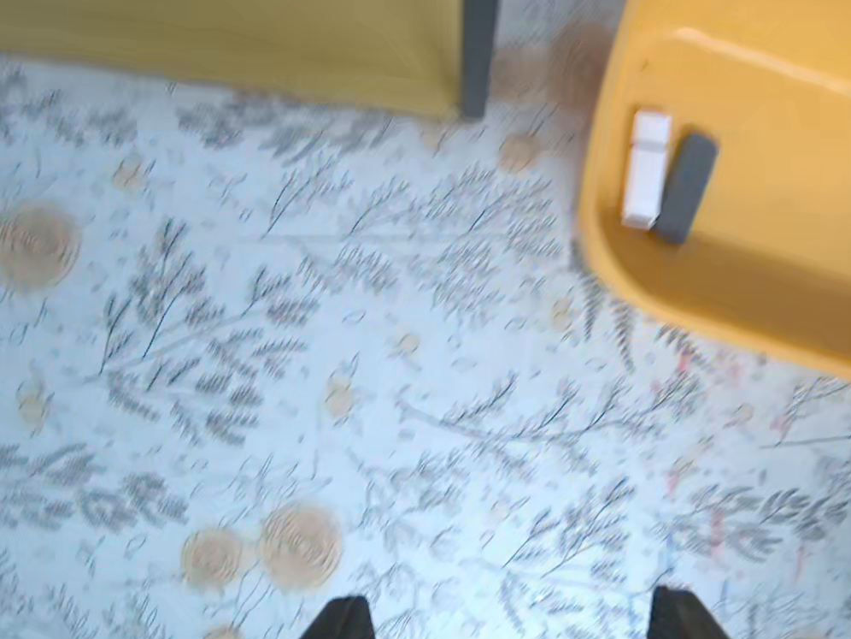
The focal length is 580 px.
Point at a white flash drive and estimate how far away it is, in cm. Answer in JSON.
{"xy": [648, 153], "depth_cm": 29.0}
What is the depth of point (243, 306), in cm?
27.3
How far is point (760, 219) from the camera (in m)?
0.30
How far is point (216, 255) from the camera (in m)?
0.27
